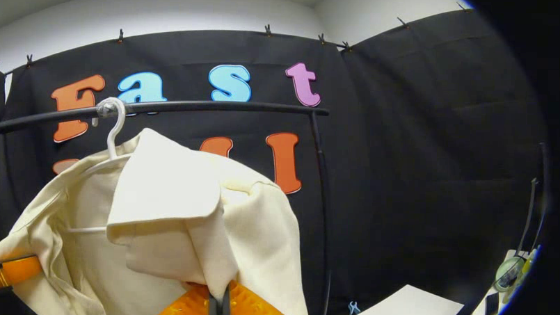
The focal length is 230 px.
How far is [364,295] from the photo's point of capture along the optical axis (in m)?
1.249

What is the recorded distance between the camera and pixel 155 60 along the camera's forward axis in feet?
2.810

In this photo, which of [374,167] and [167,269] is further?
[374,167]

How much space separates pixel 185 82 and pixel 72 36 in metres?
0.863

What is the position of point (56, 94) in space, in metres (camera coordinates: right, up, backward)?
(-0.996, 0.401, -0.596)

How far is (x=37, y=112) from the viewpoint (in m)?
0.538

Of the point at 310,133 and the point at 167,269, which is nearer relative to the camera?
the point at 167,269

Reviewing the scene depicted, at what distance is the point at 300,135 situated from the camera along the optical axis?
111.1cm

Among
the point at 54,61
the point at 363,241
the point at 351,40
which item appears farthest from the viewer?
the point at 351,40

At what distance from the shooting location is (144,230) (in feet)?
0.315

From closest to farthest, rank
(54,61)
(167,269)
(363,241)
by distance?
(167,269) → (54,61) → (363,241)

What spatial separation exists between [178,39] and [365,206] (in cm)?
150.9

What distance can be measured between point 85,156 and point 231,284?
3.091ft

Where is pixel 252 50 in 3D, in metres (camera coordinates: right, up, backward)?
(-0.104, 0.674, -1.092)

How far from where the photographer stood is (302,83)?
3.860 feet

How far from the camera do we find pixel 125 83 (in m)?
0.778

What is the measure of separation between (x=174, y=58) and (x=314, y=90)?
2.535ft

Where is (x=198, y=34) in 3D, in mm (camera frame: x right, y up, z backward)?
(-375, 783, -980)

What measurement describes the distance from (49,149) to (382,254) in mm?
1984

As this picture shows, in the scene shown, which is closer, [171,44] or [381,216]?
[171,44]

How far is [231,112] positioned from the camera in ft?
3.151

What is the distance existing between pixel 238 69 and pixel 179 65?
0.951 ft

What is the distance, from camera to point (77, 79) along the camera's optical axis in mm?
664
